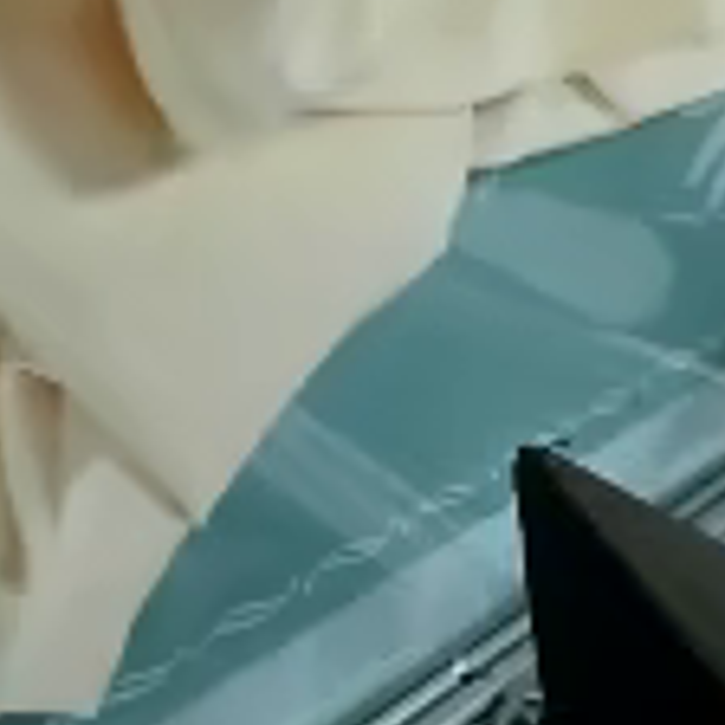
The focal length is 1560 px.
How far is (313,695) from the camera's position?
403 millimetres

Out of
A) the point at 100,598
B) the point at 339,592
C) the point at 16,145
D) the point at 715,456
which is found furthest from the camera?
the point at 715,456

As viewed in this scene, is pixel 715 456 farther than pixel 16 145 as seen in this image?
Yes

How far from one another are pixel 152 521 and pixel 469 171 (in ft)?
0.338

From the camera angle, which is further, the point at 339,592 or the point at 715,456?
the point at 715,456

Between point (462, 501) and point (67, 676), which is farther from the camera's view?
point (462, 501)

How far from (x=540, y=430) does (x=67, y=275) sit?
0.204 m

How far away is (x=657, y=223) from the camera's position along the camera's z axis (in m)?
0.419

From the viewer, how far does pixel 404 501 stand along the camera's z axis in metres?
0.389

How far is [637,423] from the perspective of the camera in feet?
1.559

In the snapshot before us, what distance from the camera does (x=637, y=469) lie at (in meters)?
0.492

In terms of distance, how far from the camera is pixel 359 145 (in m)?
0.288

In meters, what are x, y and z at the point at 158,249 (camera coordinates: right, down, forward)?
(-0.035, -0.019, 0.263)

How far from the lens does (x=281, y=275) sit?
0.291 metres

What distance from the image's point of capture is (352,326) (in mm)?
319

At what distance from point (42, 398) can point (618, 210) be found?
0.187 m

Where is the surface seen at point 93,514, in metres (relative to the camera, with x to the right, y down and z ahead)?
(-0.049, 0.028, 0.284)

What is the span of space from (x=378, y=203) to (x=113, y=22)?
81 millimetres

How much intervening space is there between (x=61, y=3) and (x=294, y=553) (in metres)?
0.171

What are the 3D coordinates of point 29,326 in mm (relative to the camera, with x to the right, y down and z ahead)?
(-54, -6, 248)

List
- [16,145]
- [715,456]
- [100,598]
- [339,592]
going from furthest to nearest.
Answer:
[715,456] > [339,592] > [100,598] > [16,145]

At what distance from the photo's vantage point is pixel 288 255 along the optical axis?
0.948 feet

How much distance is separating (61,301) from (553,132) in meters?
0.143
